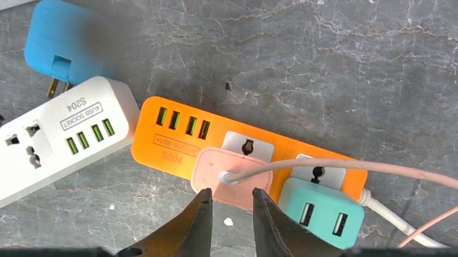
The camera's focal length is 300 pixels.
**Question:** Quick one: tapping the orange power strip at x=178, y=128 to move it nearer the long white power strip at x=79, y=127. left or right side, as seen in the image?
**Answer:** Right

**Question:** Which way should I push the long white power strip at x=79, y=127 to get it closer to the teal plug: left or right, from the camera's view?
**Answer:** Right

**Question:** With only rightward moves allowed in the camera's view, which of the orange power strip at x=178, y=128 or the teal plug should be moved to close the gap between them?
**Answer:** The orange power strip

